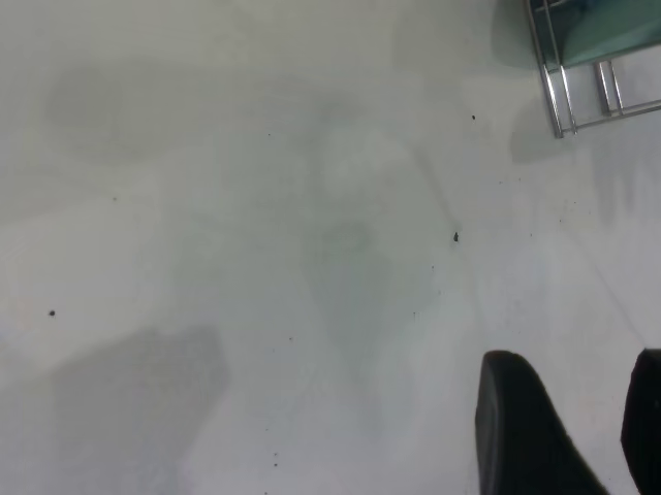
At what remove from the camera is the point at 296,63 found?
9.10 inches

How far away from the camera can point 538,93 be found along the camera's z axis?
367 mm

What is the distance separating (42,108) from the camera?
6.50 inches

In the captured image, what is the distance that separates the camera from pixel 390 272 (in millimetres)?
262

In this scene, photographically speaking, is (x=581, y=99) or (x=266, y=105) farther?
(x=581, y=99)

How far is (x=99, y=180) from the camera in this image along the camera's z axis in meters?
0.175

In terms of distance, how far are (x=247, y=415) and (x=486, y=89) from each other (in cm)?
21.1

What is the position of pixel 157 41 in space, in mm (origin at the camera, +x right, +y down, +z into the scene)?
(-54, -64, 190)

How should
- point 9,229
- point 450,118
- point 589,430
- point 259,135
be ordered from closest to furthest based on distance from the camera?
point 9,229
point 259,135
point 450,118
point 589,430

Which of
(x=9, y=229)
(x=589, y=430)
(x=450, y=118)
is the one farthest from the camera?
(x=589, y=430)

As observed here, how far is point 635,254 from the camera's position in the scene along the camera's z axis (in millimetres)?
460

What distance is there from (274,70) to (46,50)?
3.09 inches

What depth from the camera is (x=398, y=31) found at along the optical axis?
0.275 metres

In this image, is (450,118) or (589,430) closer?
(450,118)

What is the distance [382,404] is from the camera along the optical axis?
254 mm

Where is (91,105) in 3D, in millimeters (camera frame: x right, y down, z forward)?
(-67, -41, 175)

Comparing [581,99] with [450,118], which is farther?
[581,99]

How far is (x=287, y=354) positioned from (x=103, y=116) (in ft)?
0.319

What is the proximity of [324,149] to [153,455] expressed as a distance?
12.3 centimetres

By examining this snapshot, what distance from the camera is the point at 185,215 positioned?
194 millimetres

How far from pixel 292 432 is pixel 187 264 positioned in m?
0.071

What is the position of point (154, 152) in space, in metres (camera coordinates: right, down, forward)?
(-0.054, -0.030, 0.187)
